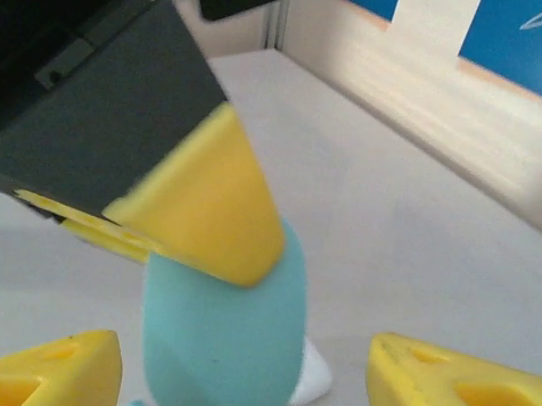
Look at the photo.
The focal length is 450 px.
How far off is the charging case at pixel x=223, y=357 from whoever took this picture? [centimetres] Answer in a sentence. I'd estimate 10.3 centimeters.
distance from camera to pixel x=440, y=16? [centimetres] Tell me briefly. Around 60.8 centimeters.
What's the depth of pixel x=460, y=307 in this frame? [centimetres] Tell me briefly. Estimated at 44.6 centimeters.
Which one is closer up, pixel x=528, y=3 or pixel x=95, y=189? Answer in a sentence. That's pixel x=95, y=189.
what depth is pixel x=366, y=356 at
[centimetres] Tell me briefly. Estimated at 39.0 centimeters.
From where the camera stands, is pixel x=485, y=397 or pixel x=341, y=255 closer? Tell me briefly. Pixel x=485, y=397, I think.
